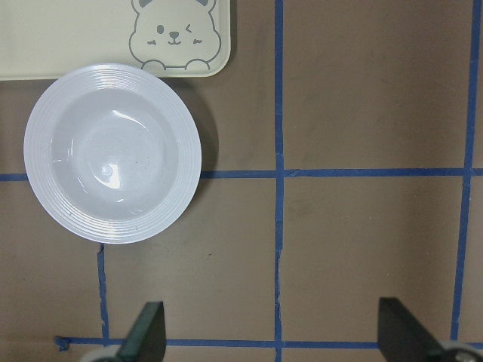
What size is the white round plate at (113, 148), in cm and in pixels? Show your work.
True size ≈ 22.1 cm
Edge pixels: (112, 64), (112, 243)
Size in pixels = 243 - 64 = 179 px
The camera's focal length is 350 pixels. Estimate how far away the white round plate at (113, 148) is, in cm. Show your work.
Distance from the camera = focal length × true size / size in pixels = 350 × 22.1 / 179 = 43.2 cm
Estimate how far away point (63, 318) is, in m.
0.497
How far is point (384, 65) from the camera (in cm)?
43.1
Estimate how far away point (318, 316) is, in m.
0.480
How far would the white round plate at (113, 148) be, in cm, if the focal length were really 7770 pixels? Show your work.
Distance from the camera = focal length × true size / size in pixels = 7770 × 22.1 / 179 = 959.3 cm
